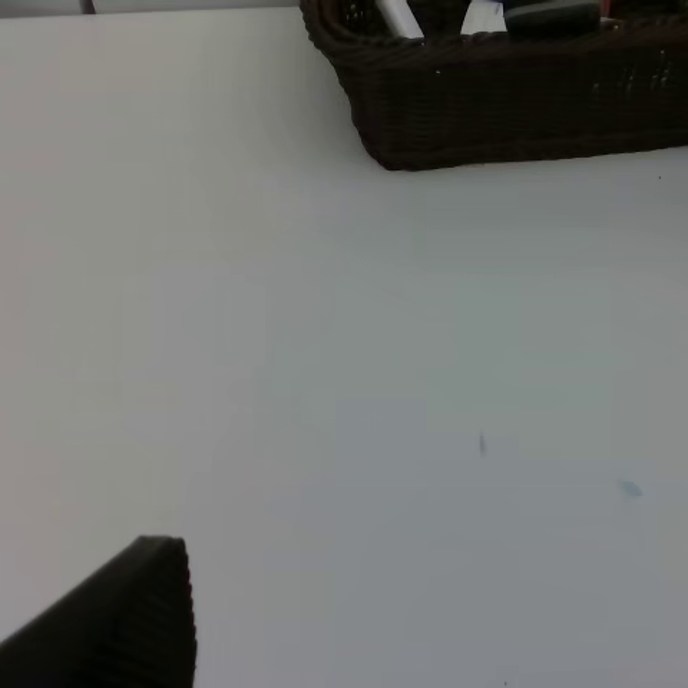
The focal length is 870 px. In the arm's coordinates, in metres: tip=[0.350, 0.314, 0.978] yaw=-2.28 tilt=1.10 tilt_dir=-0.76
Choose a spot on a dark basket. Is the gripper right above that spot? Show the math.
Dark basket: at (542, 101)
Spot straight below the gripper: below the picture
Gap right in the picture ≈ 0.062 m
Gap up in the picture ≈ 0.300 m
Picture right, in the arm's axes = (cos(yaw), sin(yaw)) = (cos(-2.28), sin(-2.28)) = (-0.651, -0.759)
Picture up, in the arm's axes = (-sin(yaw), cos(yaw)) = (0.759, -0.651)
Move = gap right × picture right + gap up × picture up = 0.062 × (-0.651, -0.759) + 0.300 × (0.759, -0.651) = (0.187, -0.242) m
Target = tip + move = (0.350, 0.314) + (0.187, -0.242) = (0.537, 0.072) m
Length of the move = √(0.187² + (-0.242)²) = 0.306 m
Lined up (within 0.02 m)? 0.306 ≥ 0.02, so no
